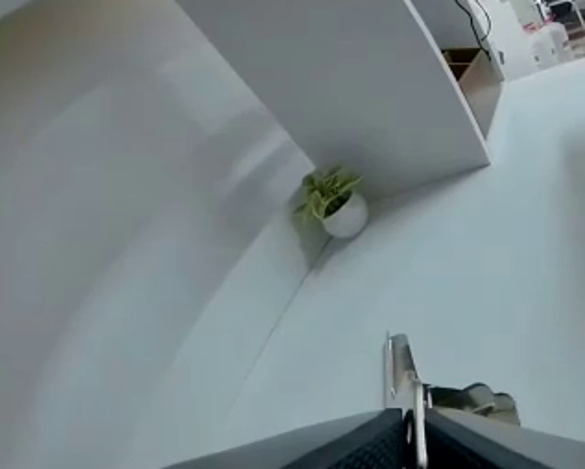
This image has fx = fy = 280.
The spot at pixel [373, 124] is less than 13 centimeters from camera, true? no
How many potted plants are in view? There is one potted plant.
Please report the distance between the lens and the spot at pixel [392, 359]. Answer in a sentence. As far as I can tell, the spot at pixel [392, 359] is 16.5 centimeters from the camera.
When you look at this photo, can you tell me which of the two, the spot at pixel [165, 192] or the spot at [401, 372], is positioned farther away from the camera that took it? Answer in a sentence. Ranking the spot at pixel [165, 192] and the spot at [401, 372] by depth, the farther comes out as the spot at pixel [165, 192].
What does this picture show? A tilted view from a gripper over a white surface, with a small potted plant in the corner beside a pale panel and a brown box and dark cable at the upper right.
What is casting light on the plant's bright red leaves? The leaves are green, not red.
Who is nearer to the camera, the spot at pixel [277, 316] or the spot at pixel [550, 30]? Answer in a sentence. Comparing the spot at pixel [277, 316] and the spot at pixel [550, 30], the smaller distance from the camera belongs to the spot at pixel [277, 316].
